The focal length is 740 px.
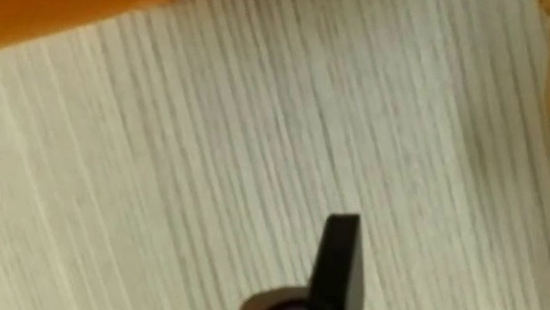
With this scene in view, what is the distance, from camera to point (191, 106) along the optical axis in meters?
0.22

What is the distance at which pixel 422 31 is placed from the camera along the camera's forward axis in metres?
0.19

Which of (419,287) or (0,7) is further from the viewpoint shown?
(419,287)

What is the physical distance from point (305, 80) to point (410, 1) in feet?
0.12

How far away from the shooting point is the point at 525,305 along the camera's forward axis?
0.621 feet

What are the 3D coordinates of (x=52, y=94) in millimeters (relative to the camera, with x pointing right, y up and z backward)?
(-66, 18, -245)

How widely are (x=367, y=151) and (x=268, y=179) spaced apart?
0.106ft

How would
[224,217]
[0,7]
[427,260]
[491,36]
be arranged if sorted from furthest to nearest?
[224,217], [427,260], [491,36], [0,7]

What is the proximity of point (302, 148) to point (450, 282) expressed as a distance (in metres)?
0.06

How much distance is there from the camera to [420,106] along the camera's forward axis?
0.19 metres

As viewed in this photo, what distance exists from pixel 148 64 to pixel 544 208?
0.397ft

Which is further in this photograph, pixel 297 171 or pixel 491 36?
pixel 297 171

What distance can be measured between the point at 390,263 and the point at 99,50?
0.11m

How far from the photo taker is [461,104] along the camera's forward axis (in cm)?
18.5

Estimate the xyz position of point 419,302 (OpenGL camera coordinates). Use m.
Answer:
(0.040, -0.042, -0.203)

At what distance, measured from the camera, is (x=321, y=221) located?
0.695ft

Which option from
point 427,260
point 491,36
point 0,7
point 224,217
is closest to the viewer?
point 0,7

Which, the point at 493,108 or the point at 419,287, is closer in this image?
the point at 493,108

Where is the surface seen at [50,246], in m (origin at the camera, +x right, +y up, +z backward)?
(-0.072, -0.030, -0.261)

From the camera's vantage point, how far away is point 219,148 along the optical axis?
0.729 feet

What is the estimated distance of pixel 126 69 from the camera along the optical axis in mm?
230

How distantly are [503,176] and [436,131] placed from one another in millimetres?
21

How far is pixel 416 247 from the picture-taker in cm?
20.0
